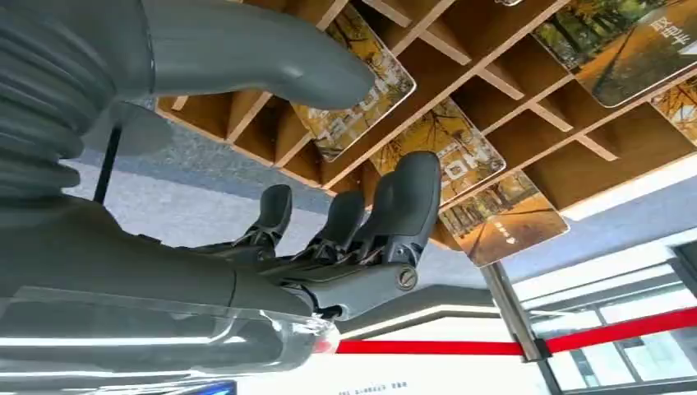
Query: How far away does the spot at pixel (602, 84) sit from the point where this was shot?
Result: roughly 13.9 centimetres
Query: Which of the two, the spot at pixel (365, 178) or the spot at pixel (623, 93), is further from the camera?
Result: the spot at pixel (365, 178)
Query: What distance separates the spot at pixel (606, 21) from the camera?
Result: roughly 13.8 centimetres
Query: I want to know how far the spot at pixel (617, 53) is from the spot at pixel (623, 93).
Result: roughly 1.6 centimetres
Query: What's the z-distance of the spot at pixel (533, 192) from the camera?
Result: roughly 18.9 centimetres
